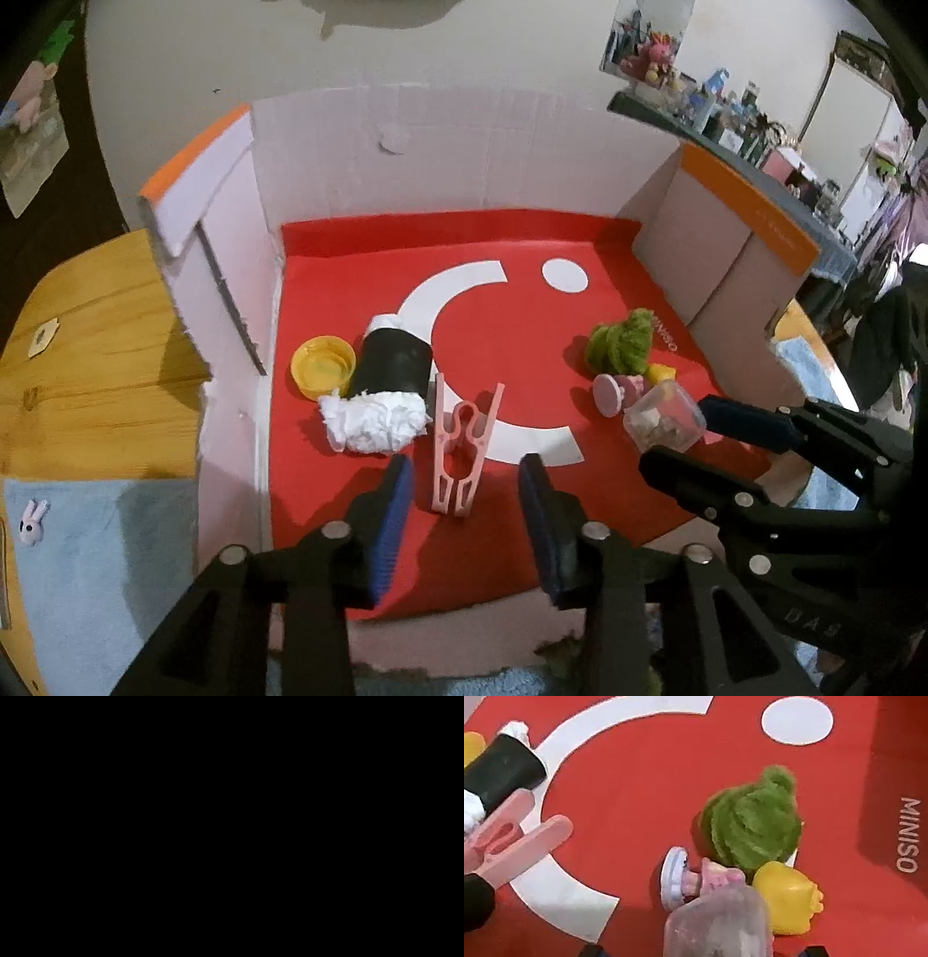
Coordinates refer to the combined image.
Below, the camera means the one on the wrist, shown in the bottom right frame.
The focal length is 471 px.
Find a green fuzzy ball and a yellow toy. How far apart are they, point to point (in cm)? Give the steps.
Green fuzzy ball: at (752, 822), depth: about 14.0 cm
Yellow toy: at (787, 898), depth: about 13.3 cm
Gap across the image: about 2.4 cm
Depth gap = 14.0 - 13.3 = 0.7 cm
Straight-line distance = sqrt(gap across the image^2 + depth gap^2) = sqrt(2.4^2 + 0.7^2) = 2.5 cm
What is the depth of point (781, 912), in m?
0.134
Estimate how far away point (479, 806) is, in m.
0.173
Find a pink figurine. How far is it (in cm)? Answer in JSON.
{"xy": [695, 877], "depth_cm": 14.6}
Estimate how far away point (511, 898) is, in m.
0.164
